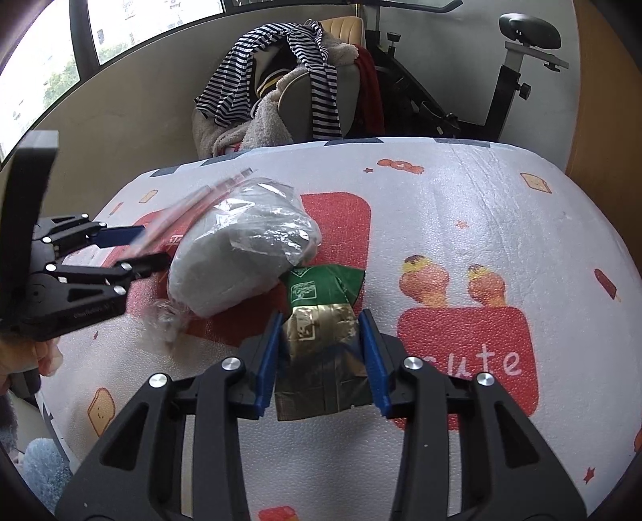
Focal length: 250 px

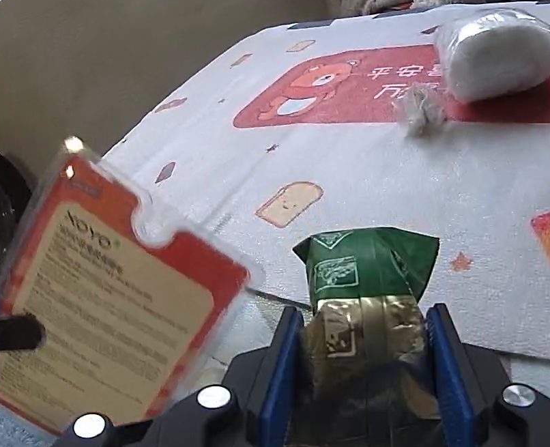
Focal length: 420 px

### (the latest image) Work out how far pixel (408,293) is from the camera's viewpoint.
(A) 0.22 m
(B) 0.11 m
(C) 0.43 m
B

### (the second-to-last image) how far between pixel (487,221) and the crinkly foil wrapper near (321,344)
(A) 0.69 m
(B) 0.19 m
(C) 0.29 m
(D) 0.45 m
B

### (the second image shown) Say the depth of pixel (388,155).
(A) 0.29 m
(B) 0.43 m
A

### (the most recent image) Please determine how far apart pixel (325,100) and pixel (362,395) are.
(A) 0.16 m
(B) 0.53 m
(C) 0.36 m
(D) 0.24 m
C

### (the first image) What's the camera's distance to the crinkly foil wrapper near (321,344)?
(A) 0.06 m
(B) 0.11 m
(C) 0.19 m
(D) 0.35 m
B

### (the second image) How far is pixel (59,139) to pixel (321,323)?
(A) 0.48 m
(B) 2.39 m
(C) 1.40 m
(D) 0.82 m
C

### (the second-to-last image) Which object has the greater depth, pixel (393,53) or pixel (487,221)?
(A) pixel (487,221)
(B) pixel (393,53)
B

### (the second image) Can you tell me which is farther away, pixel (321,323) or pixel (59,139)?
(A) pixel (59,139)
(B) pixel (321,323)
A

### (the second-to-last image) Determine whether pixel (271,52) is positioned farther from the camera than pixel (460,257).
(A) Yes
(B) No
A

